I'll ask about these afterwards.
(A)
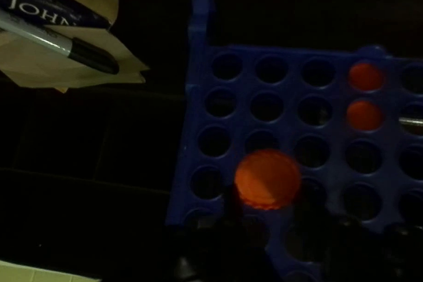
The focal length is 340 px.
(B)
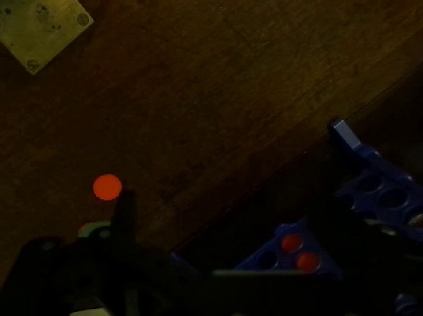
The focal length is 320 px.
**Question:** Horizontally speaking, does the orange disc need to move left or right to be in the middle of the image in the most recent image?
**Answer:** right

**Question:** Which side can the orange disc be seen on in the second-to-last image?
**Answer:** right

